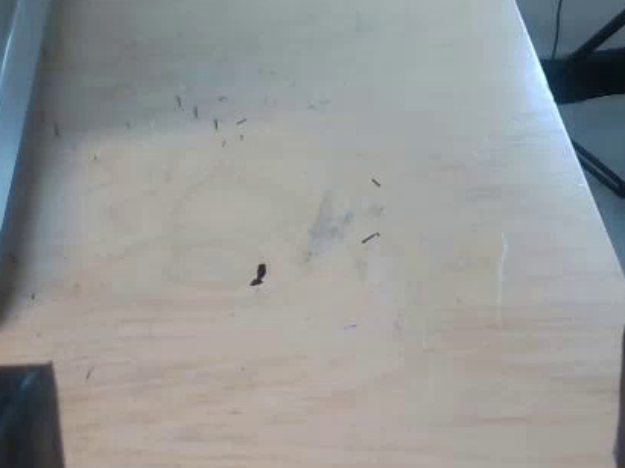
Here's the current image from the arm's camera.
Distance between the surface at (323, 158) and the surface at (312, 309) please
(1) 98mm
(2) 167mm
1
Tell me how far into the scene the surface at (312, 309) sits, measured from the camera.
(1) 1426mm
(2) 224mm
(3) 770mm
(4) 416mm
4
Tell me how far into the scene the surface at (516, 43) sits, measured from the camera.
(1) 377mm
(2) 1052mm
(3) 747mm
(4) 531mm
4
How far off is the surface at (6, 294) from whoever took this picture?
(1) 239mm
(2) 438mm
2
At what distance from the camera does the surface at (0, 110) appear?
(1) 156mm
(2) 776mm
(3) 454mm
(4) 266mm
3
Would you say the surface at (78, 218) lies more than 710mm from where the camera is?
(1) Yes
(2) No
2
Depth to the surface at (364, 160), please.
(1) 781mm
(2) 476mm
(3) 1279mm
2
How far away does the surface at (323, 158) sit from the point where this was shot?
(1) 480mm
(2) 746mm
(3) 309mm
1
